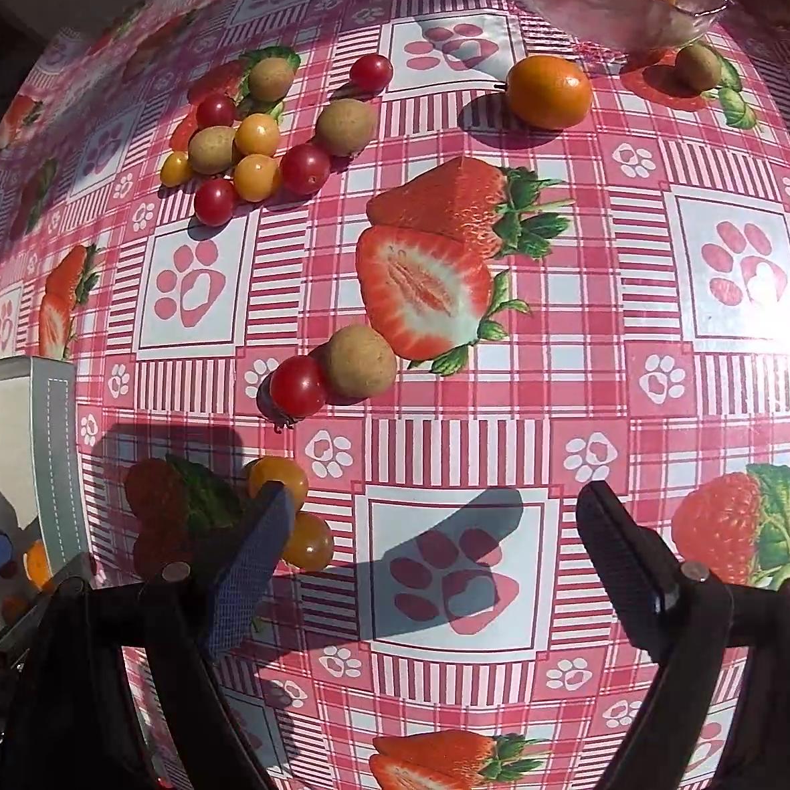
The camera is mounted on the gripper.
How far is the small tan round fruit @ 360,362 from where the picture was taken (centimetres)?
13.4
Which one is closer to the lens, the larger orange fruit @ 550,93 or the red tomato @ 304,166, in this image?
larger orange fruit
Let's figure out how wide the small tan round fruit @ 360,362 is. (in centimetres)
2.5
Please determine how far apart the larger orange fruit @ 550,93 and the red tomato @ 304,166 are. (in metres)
0.103
